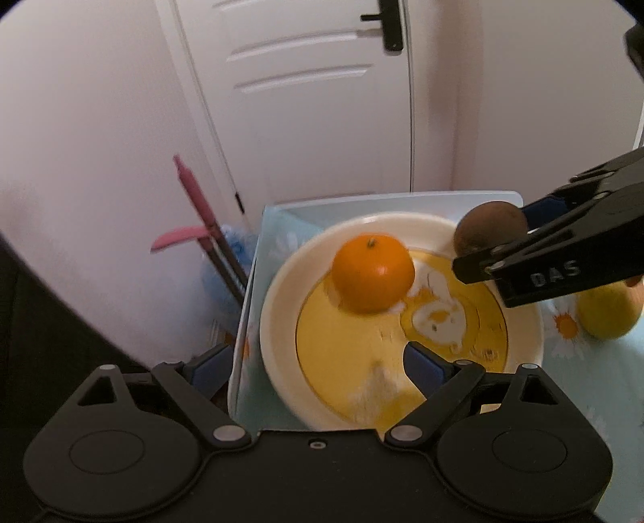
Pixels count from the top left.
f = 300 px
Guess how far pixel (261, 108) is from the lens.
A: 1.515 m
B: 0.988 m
B
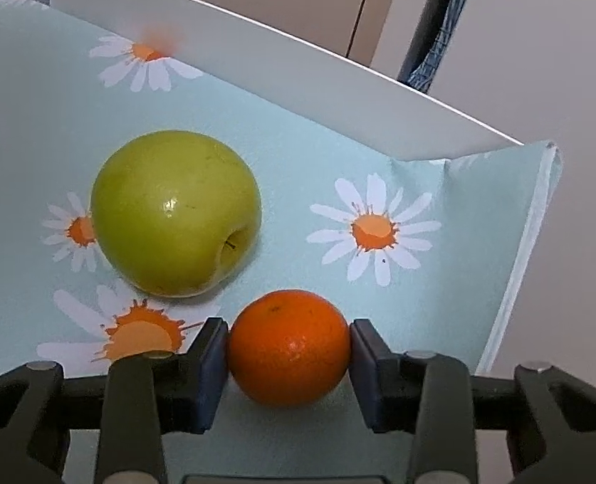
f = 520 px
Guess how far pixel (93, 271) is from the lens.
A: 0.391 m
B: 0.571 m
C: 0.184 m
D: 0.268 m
C
